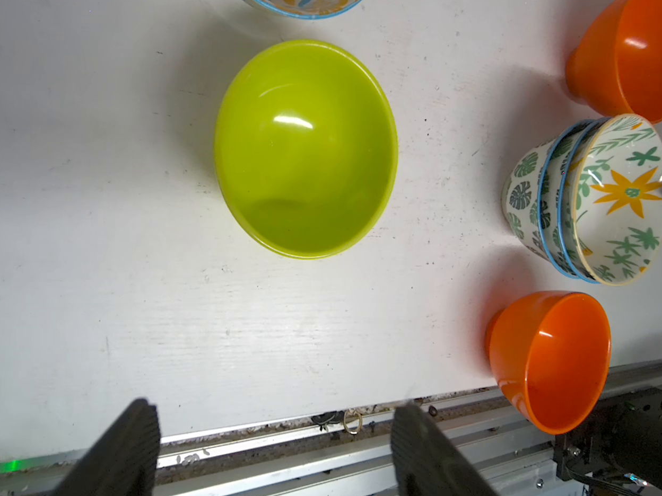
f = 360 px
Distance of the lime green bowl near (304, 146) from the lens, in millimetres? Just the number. 235
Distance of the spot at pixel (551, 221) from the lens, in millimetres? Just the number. 291
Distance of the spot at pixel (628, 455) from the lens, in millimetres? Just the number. 448
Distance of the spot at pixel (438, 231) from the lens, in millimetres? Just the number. 323
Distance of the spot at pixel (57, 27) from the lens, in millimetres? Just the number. 168
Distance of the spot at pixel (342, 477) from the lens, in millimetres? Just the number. 308
